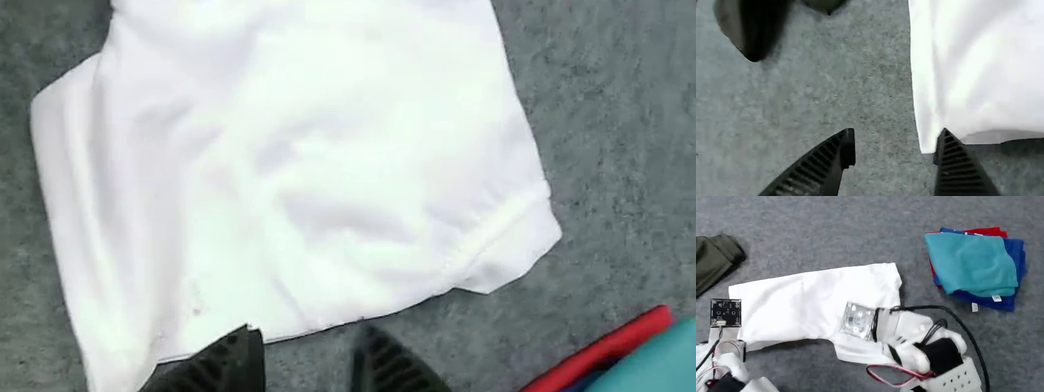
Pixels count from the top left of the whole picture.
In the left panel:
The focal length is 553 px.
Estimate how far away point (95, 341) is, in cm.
21.2
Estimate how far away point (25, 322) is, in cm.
20.2
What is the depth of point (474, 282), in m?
0.270
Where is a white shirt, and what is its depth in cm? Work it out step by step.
Position in the image: (305, 169)
Edge pixels: (48, 212), (510, 76)
Apparent size = √((510 - 48)² + (212 - 76)²) = 482 px
Physical size ≈ 21.4 cm
Distance = focal length · physical size / apparent size = 553 · 21.4 / 482 = 24.6 cm
